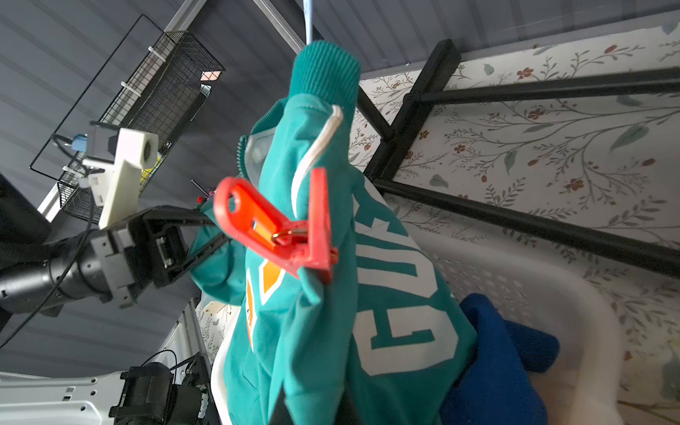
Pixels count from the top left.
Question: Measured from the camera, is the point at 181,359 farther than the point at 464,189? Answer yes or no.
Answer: yes

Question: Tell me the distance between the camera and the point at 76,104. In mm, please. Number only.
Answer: 486

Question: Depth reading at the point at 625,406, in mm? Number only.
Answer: 212

